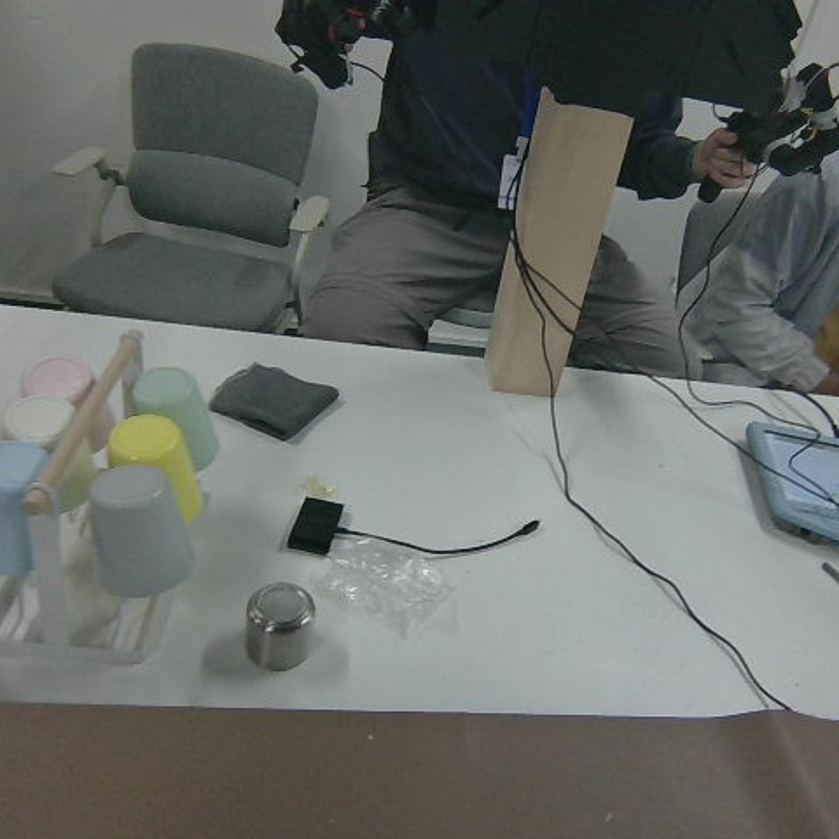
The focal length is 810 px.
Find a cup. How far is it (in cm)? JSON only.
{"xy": [165, 392], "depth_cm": 70.6}
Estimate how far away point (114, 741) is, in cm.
51.1
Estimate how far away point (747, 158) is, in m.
1.096
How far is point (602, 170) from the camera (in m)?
0.943
